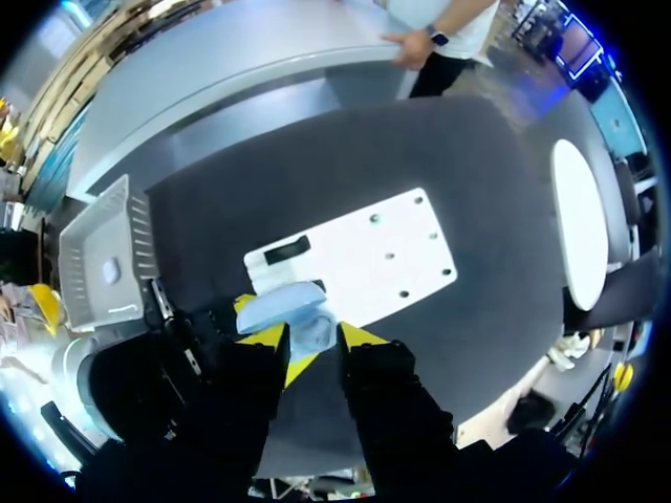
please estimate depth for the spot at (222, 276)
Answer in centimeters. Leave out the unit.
31.1
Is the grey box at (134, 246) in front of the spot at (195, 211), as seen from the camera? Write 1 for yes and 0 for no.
1
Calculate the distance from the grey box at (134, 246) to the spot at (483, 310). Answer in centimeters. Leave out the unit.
58.7
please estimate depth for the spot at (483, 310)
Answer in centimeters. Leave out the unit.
30.0
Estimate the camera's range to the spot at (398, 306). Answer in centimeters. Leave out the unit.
30.2
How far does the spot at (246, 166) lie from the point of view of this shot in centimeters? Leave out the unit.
33.1
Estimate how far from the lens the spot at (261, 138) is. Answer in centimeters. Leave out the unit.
33.8
